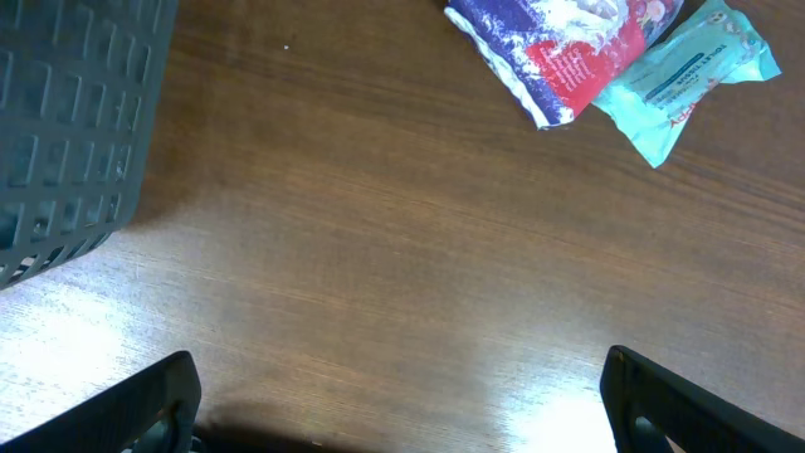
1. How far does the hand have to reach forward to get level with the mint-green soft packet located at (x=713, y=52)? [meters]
0.261 m
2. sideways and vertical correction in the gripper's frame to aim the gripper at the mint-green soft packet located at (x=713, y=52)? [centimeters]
Right 23.4 cm, up 5.7 cm
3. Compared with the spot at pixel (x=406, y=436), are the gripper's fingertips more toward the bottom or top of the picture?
Top
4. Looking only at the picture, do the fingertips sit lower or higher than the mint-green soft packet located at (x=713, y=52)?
Lower
